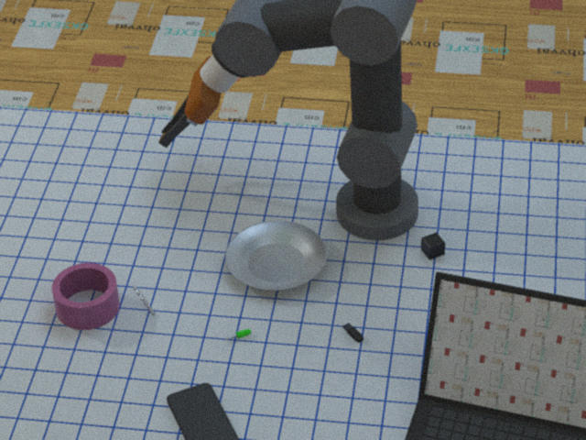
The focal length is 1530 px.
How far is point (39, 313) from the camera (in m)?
2.366
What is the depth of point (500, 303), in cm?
212.5
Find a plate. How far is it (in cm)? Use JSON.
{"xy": [276, 255], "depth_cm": 244.2}
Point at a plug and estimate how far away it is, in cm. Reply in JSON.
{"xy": [353, 333], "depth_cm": 230.1}
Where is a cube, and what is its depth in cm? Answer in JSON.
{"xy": [432, 246], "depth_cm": 241.1}
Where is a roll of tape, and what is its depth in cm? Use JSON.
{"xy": [87, 310], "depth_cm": 230.9}
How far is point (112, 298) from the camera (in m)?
2.330
